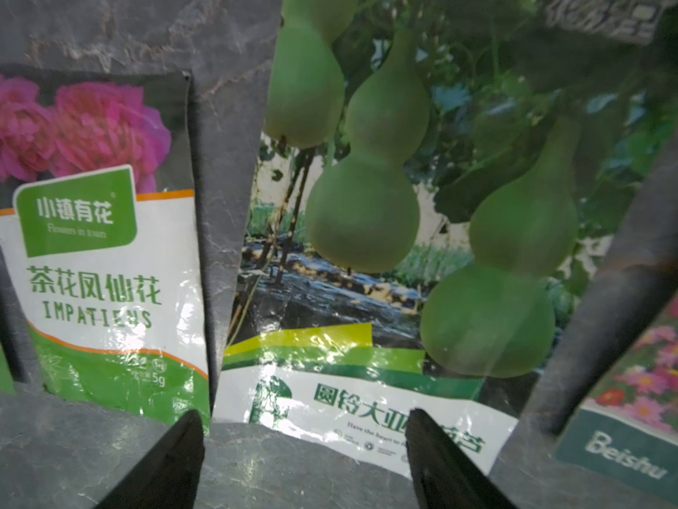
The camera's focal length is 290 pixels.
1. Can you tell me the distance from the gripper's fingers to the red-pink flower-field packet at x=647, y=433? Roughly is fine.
12 cm
